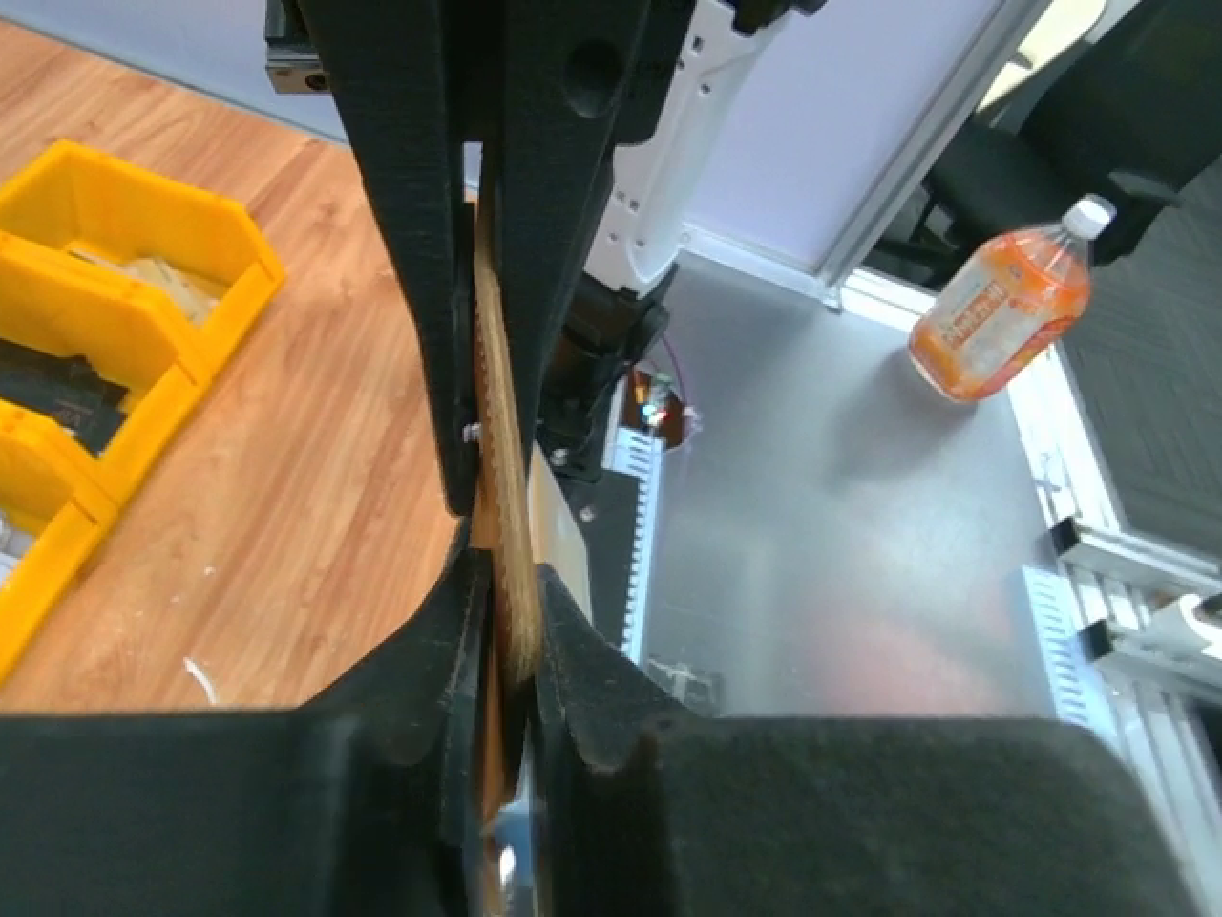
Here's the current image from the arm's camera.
For my lab report, what is the width of the orange bottle? Use millimeters. Reply in plain English.

About 104 millimeters.

